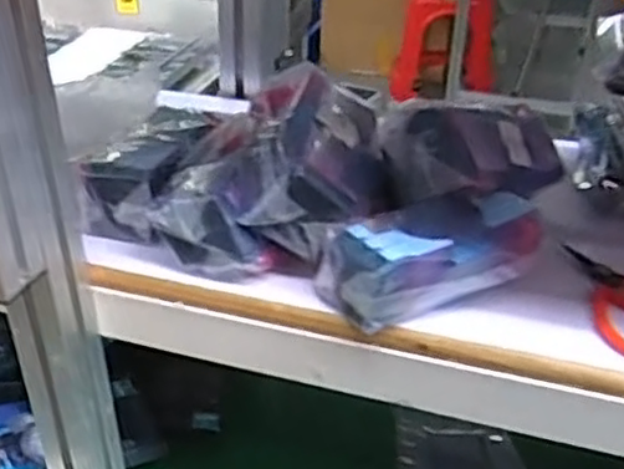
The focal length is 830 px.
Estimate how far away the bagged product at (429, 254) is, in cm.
48.3
